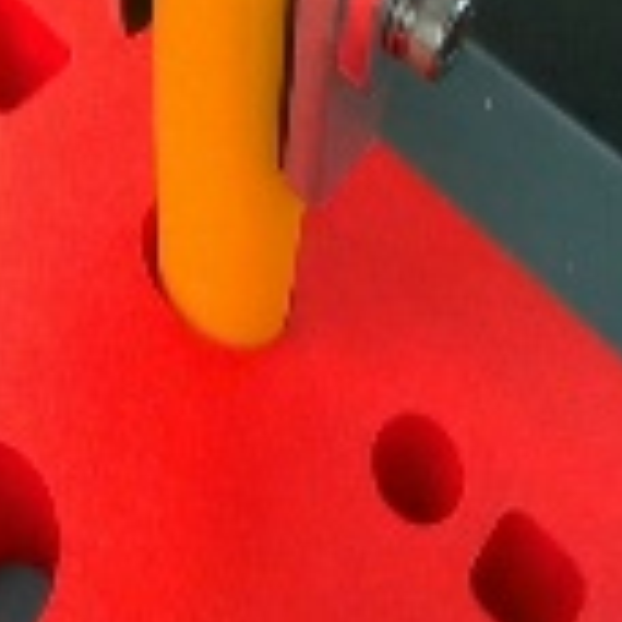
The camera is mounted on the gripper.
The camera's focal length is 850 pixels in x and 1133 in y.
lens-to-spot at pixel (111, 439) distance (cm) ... 16.6
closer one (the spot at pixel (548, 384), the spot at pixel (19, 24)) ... spot at pixel (548, 384)
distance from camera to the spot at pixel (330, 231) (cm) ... 19.7
